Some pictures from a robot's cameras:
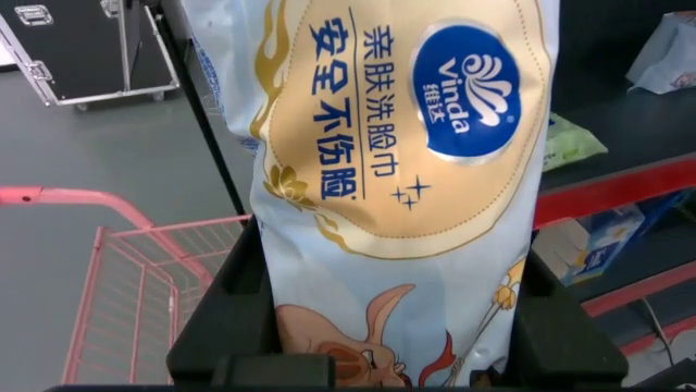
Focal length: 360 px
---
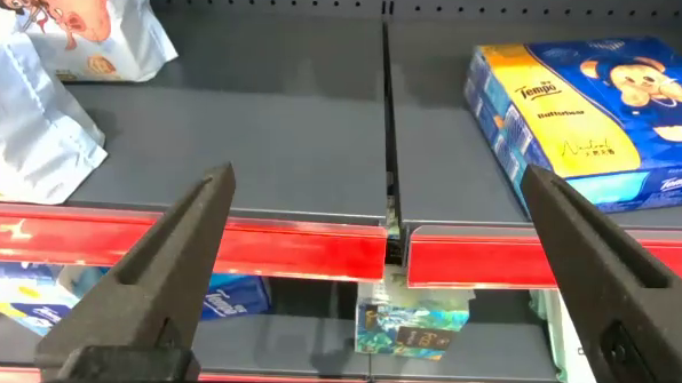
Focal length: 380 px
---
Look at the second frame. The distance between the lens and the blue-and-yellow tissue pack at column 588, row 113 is 25 centimetres.
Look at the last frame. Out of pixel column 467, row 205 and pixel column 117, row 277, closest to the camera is pixel column 117, row 277.
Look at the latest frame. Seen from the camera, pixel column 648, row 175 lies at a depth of 23 centimetres.
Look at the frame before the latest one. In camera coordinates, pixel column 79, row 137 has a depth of 201 centimetres.
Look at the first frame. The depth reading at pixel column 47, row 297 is 138 centimetres.
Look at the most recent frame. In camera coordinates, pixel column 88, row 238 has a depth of 26 centimetres.
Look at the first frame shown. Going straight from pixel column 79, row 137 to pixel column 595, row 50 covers 239 centimetres.
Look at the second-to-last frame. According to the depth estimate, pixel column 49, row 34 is 188 centimetres from the camera.
